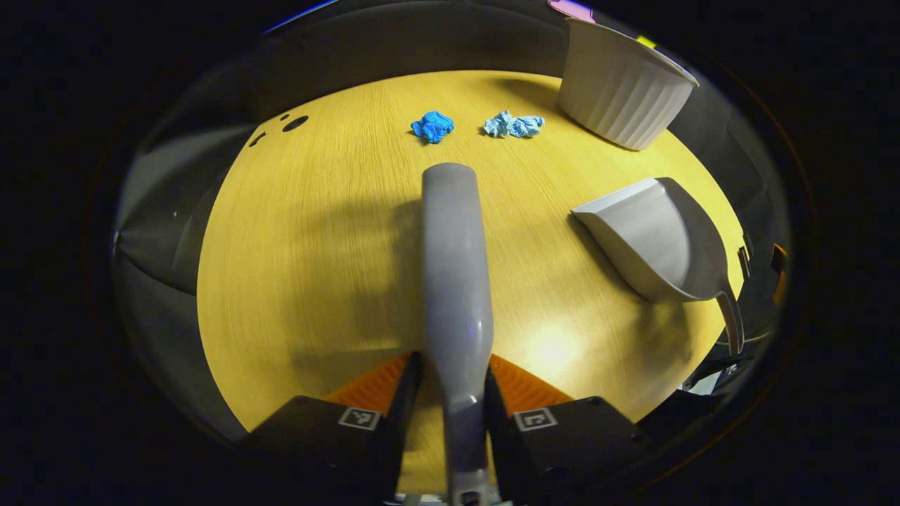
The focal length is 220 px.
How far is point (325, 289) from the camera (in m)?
0.168
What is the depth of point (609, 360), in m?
0.141
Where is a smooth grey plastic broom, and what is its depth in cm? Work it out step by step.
Position in the image: (455, 281)
Edges: (425, 336), (493, 333)
Size in the image = √((493 - 425)² + (336 - 333)²) = 68 px
True size ≈ 3.5 cm
Distance from the camera = focal length × true size / size in the image = 220 × 3.5 / 68 = 11.3 cm
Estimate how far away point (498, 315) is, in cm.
15.9
